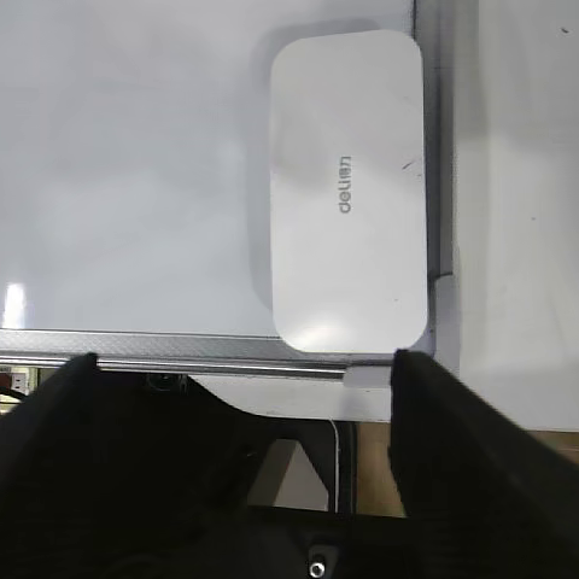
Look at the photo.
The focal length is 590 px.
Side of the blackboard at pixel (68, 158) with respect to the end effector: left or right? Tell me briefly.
Looks like left.
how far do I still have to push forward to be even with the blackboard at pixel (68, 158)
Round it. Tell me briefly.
19 cm forward.
